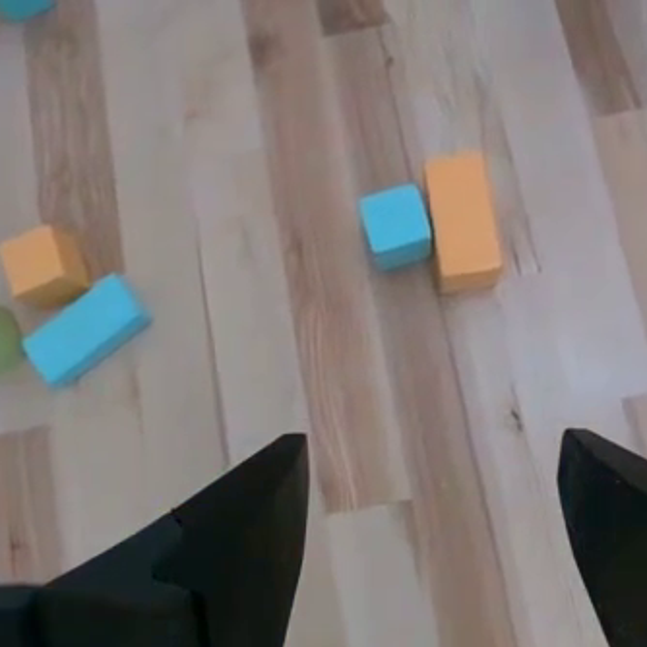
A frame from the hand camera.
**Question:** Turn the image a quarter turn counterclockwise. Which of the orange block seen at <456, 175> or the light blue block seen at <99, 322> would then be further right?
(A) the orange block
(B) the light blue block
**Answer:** (B)

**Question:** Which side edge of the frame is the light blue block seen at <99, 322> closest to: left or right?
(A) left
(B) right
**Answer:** (A)

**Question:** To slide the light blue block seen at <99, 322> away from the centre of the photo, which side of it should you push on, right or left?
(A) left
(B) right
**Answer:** (B)

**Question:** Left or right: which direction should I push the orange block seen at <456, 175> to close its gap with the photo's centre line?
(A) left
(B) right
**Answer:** (A)

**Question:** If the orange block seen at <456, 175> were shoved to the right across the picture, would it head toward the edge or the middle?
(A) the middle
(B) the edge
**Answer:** (B)

